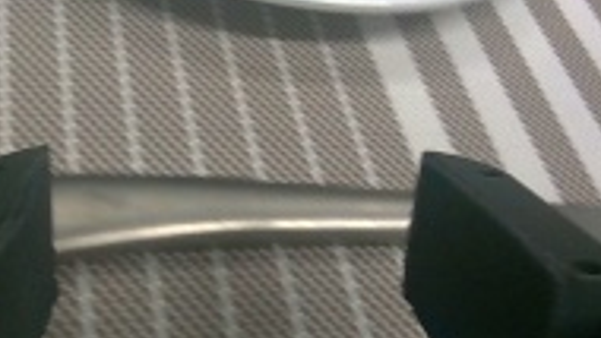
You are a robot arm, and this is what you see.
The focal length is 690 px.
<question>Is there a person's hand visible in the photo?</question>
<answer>No, there is no hand in view.</answer>
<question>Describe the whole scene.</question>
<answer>A long, shiny metal object, possibly the handle of a piece of cutlery, lies across a woven brown-and-white striped surface. Dark gripper fingers are at the left and right, and the edge of a pale, smooth object shows at the top.</answer>
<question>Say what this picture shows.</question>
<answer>It shows a close-up of a slim silvery metal object on a striped woven surface, with two dark gripper fingers around it.</answer>
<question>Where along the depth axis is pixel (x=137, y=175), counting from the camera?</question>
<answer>About 132mm</answer>
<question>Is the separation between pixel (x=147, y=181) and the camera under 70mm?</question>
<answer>No</answer>
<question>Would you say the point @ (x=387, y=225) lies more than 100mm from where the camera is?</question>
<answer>Yes</answer>
